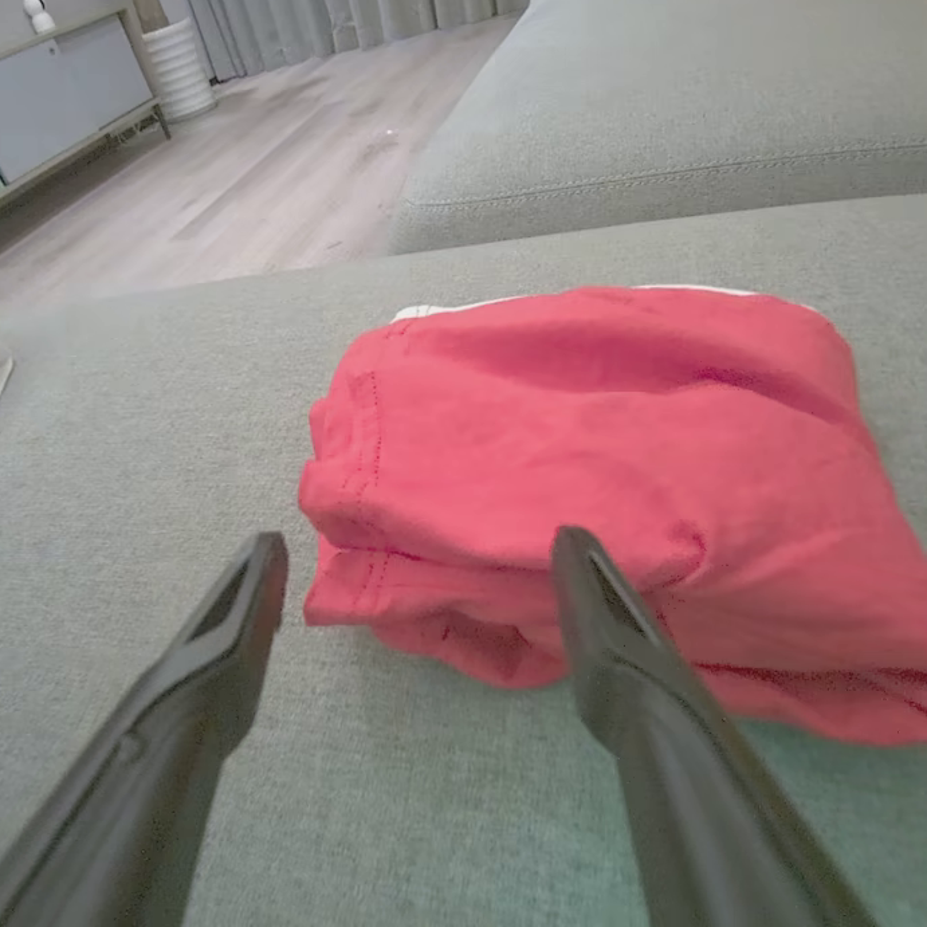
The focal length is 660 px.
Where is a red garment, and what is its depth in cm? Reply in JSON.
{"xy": [639, 415], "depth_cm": 16.4}
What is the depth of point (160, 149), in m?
2.786
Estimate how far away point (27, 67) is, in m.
2.202
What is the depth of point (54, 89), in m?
2.306
